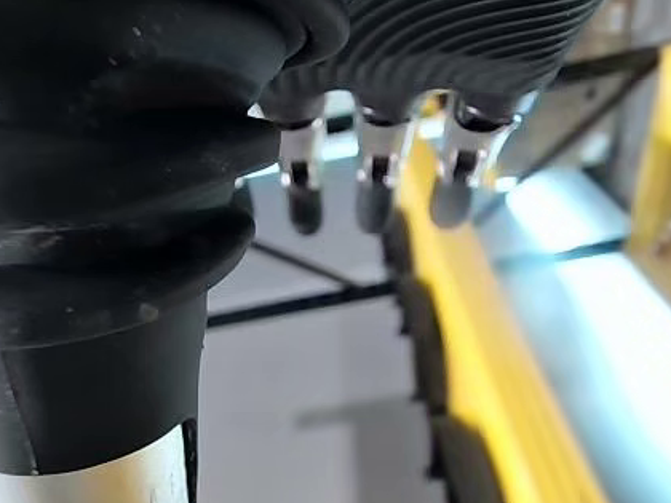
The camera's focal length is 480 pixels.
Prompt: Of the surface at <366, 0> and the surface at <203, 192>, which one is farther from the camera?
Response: The surface at <366, 0>

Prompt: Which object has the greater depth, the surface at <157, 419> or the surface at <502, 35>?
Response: The surface at <502, 35>

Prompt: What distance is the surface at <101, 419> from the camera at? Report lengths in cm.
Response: About 6.9cm

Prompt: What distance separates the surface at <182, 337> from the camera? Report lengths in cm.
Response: About 7.3cm

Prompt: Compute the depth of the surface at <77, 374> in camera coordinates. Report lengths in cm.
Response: About 6.4cm

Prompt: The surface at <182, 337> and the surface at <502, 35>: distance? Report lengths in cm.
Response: About 8.3cm

